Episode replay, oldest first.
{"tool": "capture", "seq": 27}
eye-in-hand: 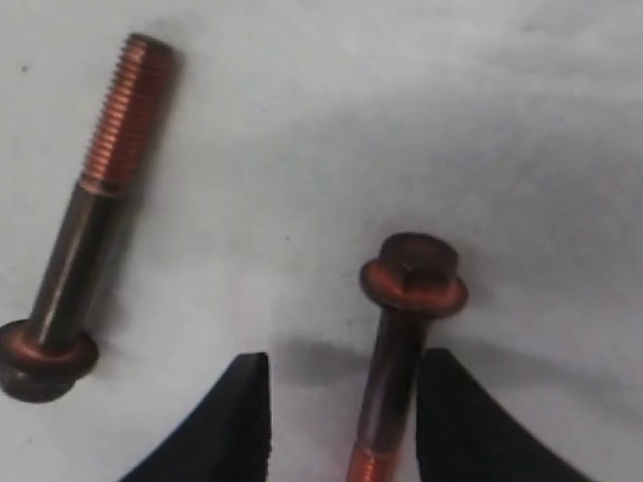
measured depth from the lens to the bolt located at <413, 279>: 0.113 m
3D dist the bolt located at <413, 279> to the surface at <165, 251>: 0.051 m
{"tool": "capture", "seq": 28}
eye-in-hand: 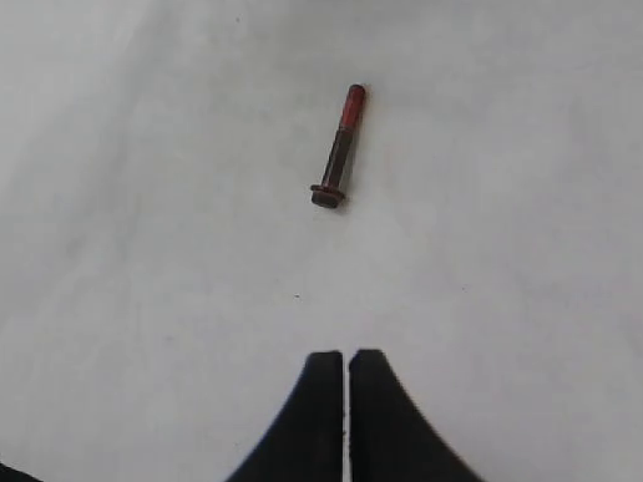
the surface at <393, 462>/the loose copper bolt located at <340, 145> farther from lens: the loose copper bolt located at <340, 145>
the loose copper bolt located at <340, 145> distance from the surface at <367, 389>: 0.255 m
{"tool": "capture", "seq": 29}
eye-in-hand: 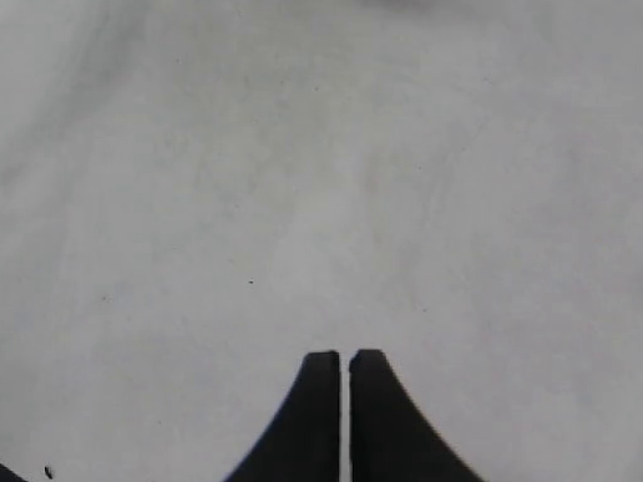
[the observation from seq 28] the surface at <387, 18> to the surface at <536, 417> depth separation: 0.066 m
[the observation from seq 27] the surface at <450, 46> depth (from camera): 0.108 m
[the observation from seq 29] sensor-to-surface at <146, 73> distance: 0.382 m
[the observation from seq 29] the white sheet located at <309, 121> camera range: 0.338 m
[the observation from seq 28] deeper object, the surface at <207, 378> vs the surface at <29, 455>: the surface at <29, 455>
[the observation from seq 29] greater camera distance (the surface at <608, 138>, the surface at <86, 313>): the surface at <86, 313>
